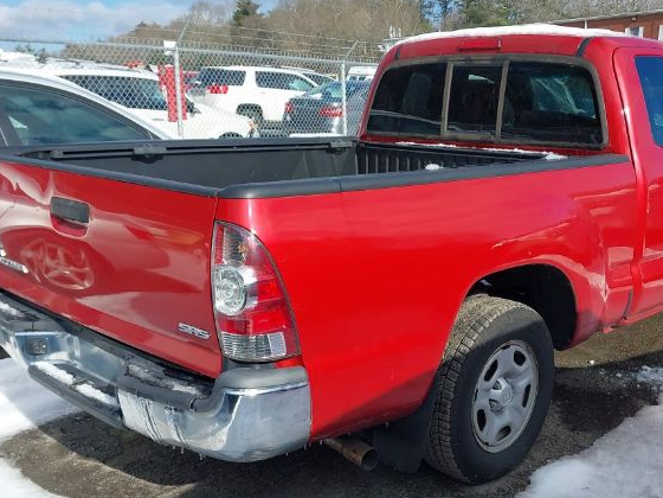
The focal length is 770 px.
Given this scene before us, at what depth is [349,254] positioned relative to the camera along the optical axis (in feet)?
8.03

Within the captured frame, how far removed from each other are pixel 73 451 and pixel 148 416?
51.7 inches

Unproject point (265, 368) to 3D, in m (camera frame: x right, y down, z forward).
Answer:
(-0.20, 0.36, 2.36)

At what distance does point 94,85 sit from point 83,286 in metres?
9.62

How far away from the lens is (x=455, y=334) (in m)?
2.97

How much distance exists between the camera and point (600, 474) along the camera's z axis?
130 inches

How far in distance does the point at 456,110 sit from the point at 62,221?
7.63ft

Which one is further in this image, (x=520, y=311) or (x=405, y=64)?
(x=405, y=64)

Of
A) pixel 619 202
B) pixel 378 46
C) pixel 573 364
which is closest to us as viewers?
pixel 619 202

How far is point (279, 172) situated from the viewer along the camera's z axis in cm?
464

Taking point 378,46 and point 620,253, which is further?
point 378,46

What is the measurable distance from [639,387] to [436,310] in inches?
84.3

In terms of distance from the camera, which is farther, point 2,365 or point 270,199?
point 2,365

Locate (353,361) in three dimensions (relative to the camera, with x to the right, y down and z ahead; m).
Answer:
(0.07, 0.37, 2.51)

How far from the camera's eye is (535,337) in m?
3.28

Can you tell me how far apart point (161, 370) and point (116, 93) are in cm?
1036

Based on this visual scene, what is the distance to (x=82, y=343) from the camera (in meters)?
3.07

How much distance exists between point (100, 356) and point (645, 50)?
309 cm

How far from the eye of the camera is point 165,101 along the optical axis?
42.1 ft

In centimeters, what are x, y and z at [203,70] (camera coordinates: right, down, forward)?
(-285, -397, 1761)

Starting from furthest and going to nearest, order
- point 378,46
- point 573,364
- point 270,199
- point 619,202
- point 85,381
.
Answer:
1. point 378,46
2. point 573,364
3. point 619,202
4. point 85,381
5. point 270,199

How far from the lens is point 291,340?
2362mm

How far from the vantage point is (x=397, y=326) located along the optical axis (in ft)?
8.60
